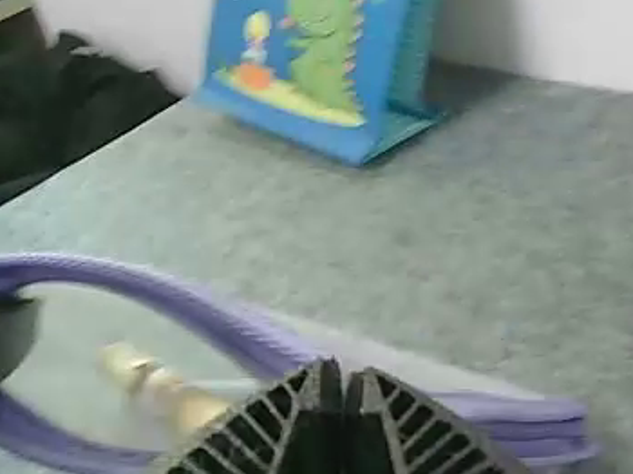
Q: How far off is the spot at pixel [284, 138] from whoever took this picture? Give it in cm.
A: 60.2 centimeters
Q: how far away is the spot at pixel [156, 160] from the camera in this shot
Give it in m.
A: 0.629 meters
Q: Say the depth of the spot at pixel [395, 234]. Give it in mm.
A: 466 millimeters
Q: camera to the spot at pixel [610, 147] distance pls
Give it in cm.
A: 47.3 centimeters
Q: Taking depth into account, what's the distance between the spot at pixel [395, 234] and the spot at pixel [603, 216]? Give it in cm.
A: 11.6 centimeters
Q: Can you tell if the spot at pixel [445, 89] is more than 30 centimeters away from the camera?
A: Yes
